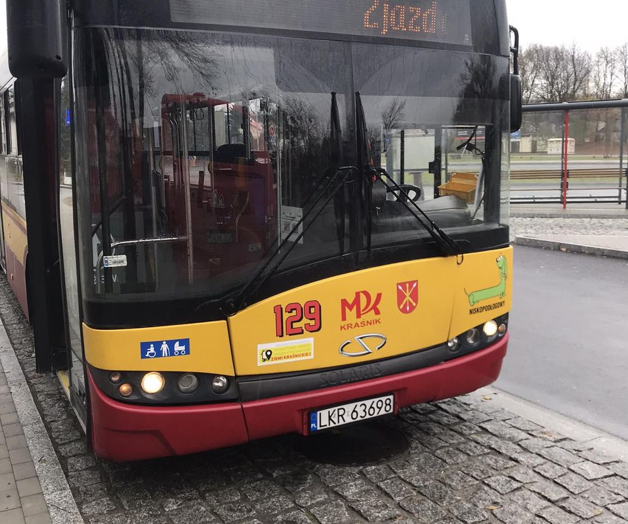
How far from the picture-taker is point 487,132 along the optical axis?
14.6ft

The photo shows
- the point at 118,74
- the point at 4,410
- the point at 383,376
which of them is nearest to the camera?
the point at 118,74

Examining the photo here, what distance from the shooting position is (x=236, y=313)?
3.68 metres

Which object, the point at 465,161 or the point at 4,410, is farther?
the point at 4,410

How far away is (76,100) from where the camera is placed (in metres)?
3.45

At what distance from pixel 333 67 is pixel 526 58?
51116 millimetres

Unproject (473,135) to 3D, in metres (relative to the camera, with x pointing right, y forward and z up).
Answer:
(1.01, 4.41, 0.80)

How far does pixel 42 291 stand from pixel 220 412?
220cm

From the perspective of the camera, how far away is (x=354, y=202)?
154 inches

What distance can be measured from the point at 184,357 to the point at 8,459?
72.1 inches

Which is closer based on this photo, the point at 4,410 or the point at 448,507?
the point at 448,507

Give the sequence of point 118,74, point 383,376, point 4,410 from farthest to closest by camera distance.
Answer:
1. point 4,410
2. point 383,376
3. point 118,74

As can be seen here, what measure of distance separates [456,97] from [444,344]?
152cm

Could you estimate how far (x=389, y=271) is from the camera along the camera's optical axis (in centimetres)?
401

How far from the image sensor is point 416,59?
13.4 feet

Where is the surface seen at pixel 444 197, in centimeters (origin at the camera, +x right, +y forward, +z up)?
(82, 437, 41)

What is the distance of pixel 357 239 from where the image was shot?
3.94 meters

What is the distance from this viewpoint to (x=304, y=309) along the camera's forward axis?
3.82 m

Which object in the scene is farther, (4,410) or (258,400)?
(4,410)

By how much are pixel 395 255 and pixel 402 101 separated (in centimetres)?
89

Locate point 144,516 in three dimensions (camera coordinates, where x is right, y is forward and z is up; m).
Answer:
(-0.94, 3.87, -1.41)

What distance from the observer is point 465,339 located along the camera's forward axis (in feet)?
14.6

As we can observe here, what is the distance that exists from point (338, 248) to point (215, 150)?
2.84 ft
